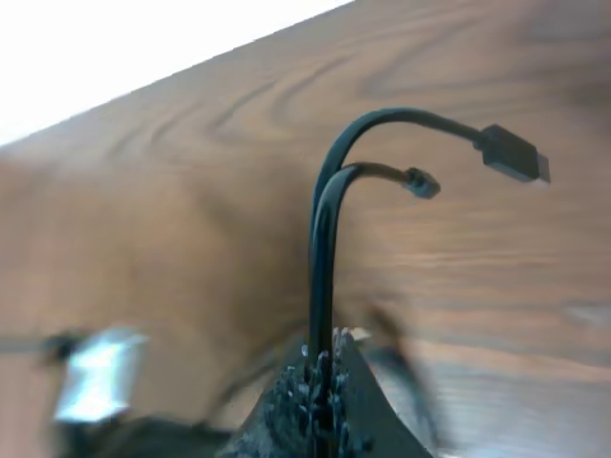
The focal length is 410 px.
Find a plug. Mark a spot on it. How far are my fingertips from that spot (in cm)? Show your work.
Where the fingertips would meet: pixel (309, 378), depth ~ 9.5 cm
Plug: pixel (511, 157), depth ~ 30.4 cm
Forward = object depth - fingertip depth = 30.4 - 9.5 = 20.9 cm
Right of the fingertips ~ 14.8 cm
Down from the fingertips ~ -8.7 cm
Total distance = sqrt(forward**2 + right**2 + down**2) = sqrt(20.9**2 + 14.8**2 + (-8.7)**2) = 27.0 cm
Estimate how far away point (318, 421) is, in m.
0.062
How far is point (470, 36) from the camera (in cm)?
34.2
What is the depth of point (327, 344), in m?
0.087
